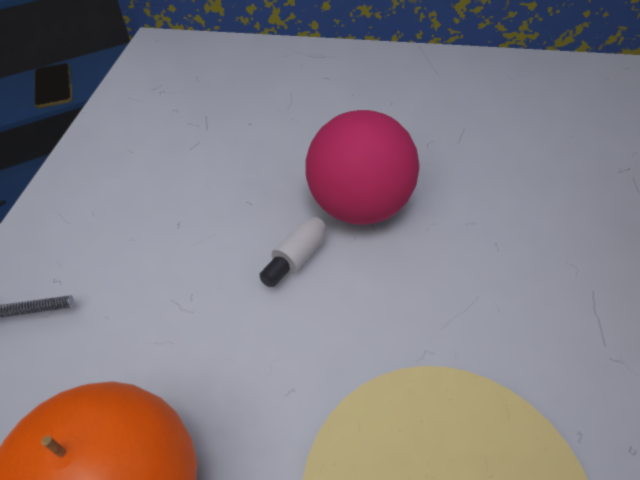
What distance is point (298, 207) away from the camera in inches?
11.02

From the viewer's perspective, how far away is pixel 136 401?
0.526 ft

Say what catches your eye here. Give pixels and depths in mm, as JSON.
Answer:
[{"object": "plug", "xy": [294, 250], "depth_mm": 242}, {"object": "ball", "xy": [362, 167], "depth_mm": 230}]

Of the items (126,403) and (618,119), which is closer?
(126,403)

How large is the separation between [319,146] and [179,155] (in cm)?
10.9

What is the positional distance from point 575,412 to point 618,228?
0.364 ft

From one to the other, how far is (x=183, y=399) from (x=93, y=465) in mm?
70

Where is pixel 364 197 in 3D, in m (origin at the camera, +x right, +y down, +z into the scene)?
(0.020, -0.019, 0.235)

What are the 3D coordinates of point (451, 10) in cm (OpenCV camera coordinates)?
(9.4, -16.4, 36.8)

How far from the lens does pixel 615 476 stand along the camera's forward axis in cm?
19.0

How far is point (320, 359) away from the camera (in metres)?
0.22

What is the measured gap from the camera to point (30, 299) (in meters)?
0.24

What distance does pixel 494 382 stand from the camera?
0.21m

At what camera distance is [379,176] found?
231 millimetres

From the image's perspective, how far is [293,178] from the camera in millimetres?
295

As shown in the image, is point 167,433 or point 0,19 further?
point 0,19

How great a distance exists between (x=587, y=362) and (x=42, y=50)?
1989mm

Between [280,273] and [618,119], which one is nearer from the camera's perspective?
[280,273]
